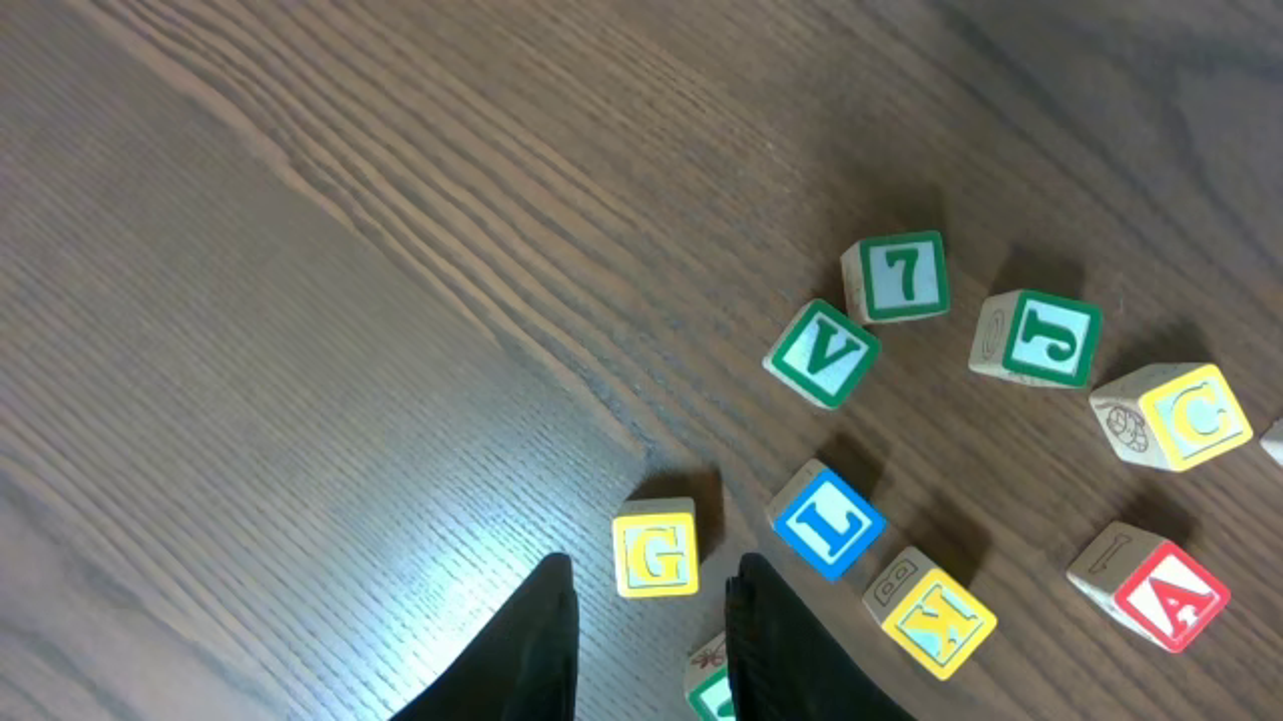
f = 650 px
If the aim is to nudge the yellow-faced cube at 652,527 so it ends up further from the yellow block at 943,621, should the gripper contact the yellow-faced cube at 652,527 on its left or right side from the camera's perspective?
right

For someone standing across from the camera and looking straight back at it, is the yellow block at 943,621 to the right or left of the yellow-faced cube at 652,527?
left

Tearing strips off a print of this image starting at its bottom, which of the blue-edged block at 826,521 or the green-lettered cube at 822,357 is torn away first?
the blue-edged block

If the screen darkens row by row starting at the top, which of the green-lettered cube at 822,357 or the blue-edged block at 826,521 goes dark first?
the green-lettered cube

